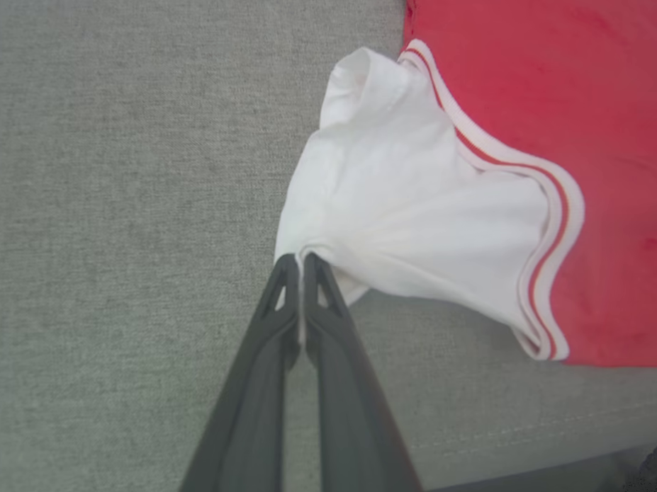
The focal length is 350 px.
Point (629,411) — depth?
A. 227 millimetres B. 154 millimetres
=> B.
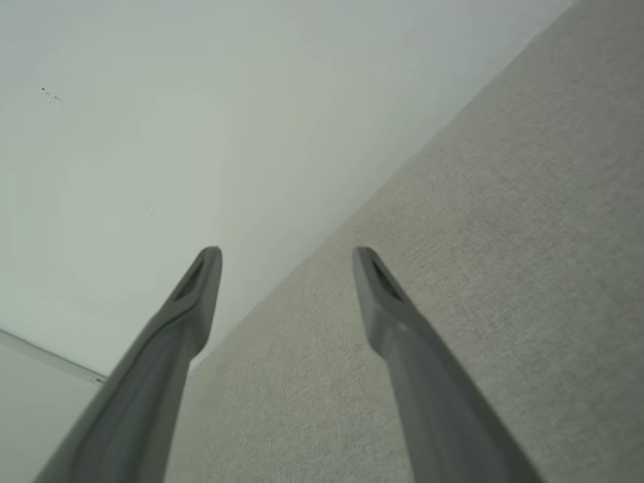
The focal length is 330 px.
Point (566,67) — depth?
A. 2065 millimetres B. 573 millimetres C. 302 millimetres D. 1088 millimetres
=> C.
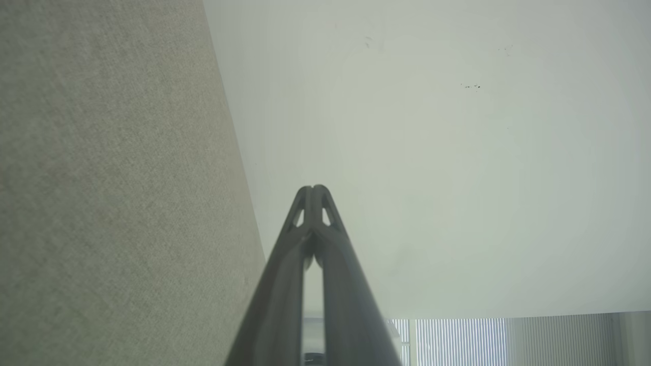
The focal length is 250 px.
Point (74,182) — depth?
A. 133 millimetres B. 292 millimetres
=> A.
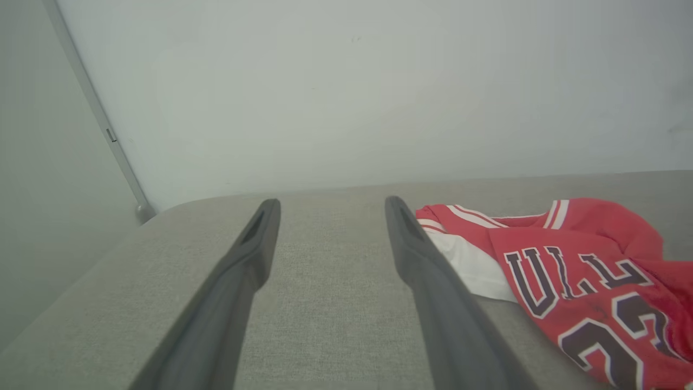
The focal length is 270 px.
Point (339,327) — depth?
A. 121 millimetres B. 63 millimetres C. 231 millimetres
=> C.
